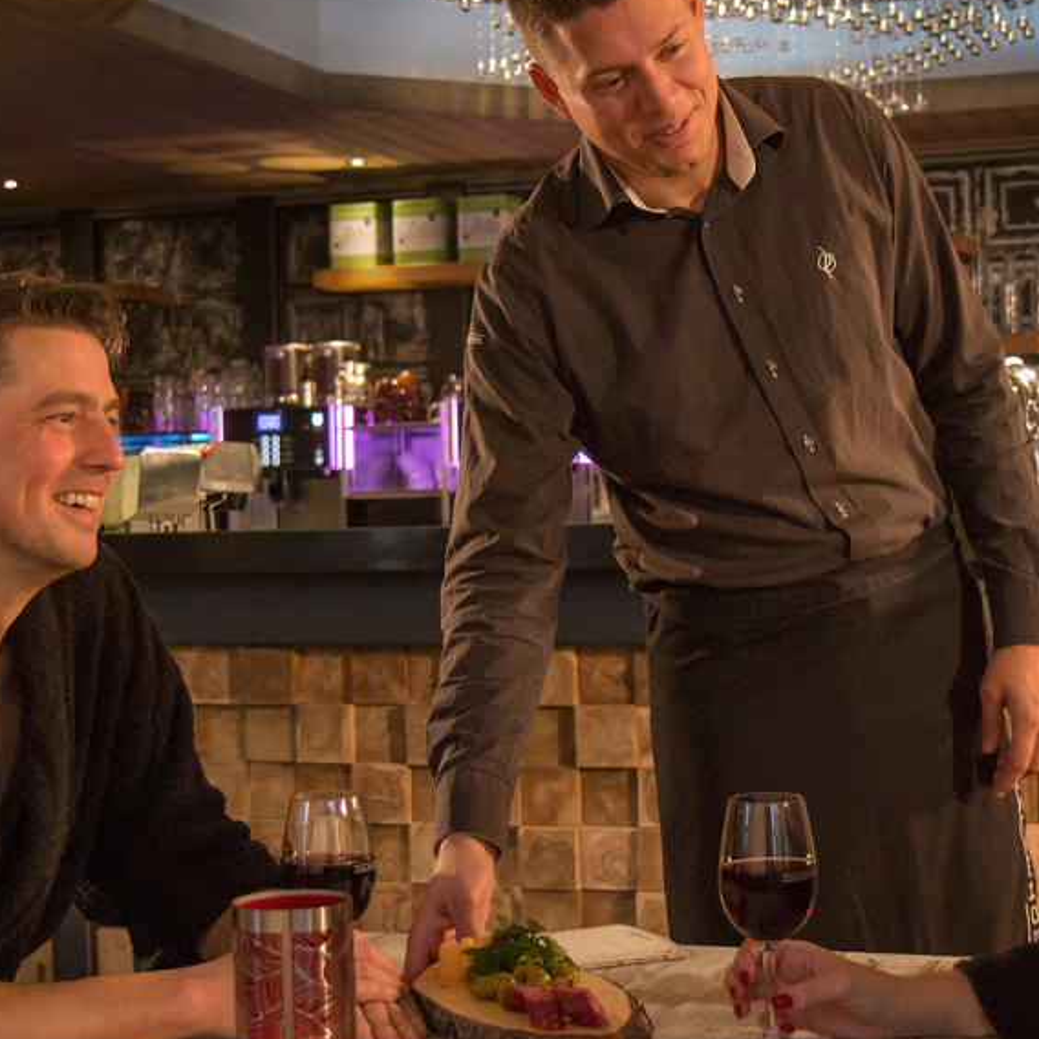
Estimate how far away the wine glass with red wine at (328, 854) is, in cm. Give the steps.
Opposite edges: (357, 796), (357, 918)
Physical span ~ 10.0 cm
Span in pixels = 918 - 796 = 122 px
Focal length ~ 1890 px
Distance = focal length * physical span / span in pixels = 1890 * 10.0 / 122 = 154.9 cm
